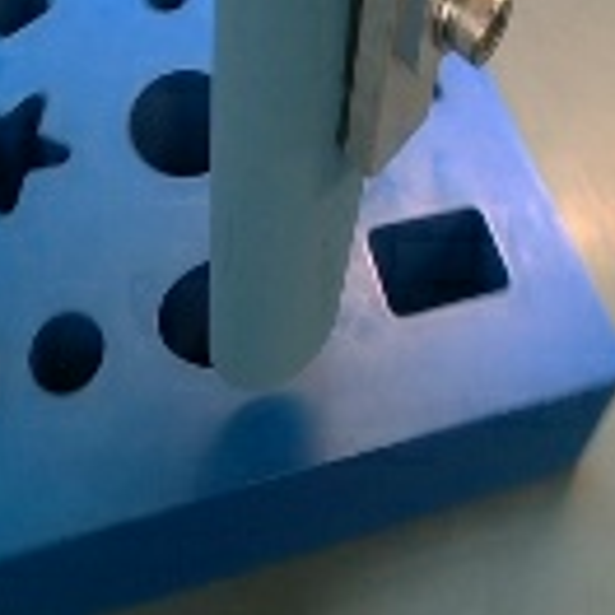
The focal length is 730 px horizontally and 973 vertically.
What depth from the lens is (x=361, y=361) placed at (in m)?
0.226

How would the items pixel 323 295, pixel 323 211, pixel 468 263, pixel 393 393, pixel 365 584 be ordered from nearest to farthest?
pixel 323 211 → pixel 323 295 → pixel 393 393 → pixel 365 584 → pixel 468 263

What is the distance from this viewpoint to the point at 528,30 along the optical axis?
38.0cm

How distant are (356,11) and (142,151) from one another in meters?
0.179

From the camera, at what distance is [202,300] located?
24.7cm

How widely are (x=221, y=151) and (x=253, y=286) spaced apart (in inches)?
1.10

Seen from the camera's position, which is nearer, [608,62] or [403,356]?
[403,356]

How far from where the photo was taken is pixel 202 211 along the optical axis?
0.806 feet

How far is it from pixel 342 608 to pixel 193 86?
15.2 cm

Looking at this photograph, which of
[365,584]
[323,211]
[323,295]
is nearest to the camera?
[323,211]

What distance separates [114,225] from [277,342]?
0.088 meters

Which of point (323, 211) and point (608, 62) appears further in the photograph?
point (608, 62)

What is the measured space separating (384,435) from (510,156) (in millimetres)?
103

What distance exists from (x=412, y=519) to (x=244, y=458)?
7.6cm

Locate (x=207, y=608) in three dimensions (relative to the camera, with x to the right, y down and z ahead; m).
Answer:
(-0.032, 0.071, 0.239)

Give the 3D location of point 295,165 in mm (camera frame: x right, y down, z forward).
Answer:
(-2, -20, 138)

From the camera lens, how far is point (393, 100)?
0.412 ft

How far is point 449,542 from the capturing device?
0.255 metres

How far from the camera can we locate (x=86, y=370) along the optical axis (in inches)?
9.36

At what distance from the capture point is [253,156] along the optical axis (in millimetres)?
138

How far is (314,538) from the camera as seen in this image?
243mm

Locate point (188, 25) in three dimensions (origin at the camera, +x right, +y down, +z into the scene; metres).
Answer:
(-0.048, -0.086, 0.288)

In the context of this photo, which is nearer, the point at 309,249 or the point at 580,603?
the point at 309,249
